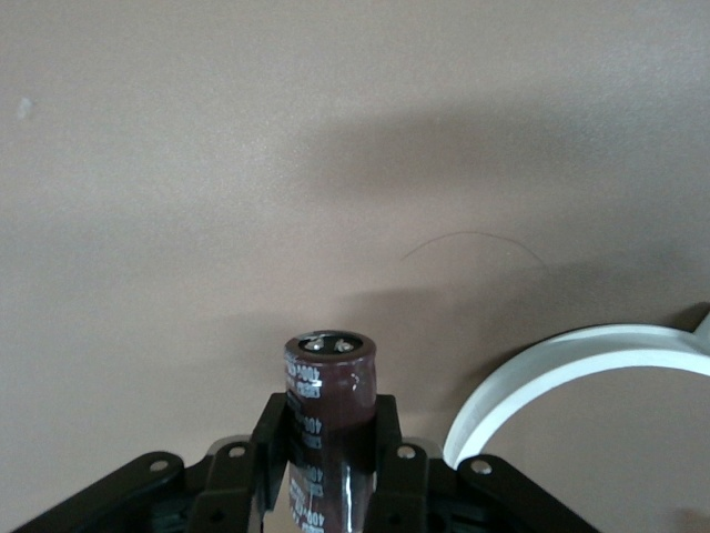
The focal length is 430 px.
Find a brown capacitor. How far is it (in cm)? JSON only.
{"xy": [331, 385], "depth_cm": 12.7}
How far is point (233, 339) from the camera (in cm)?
20.6
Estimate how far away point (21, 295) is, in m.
0.206
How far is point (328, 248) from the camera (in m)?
0.192
